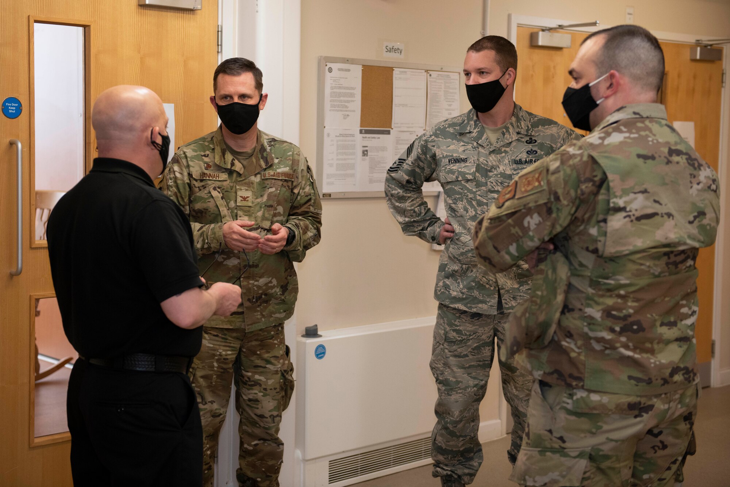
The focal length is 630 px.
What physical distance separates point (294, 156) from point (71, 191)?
104cm

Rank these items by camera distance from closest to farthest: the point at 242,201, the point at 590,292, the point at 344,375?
the point at 590,292, the point at 242,201, the point at 344,375

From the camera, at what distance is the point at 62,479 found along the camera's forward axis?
2537 mm

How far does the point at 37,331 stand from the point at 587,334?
2.20 m

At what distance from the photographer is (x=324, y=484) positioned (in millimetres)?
2965

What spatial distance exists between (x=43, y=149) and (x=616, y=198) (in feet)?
6.96

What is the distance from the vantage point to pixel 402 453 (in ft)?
10.5

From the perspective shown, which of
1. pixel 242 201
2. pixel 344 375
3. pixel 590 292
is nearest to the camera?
pixel 590 292

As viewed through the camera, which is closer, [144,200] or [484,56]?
[144,200]

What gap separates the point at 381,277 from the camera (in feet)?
10.5

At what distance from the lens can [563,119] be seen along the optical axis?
3756 millimetres

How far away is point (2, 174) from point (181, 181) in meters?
0.68

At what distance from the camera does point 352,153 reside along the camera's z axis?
3.05m

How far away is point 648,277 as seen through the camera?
4.82ft

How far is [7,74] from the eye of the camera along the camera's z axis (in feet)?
7.64

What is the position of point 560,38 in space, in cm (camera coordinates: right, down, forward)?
(111, -117, 361)

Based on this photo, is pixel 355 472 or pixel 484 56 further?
pixel 355 472

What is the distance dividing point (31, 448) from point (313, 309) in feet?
4.21

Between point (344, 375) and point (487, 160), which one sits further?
point (344, 375)

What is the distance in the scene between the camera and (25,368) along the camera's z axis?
244 cm

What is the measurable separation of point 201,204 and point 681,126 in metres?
3.31

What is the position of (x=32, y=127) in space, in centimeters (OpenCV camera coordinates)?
(-125, -44, 238)

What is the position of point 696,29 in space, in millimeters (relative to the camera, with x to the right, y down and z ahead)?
(2215, -1426, 4230)
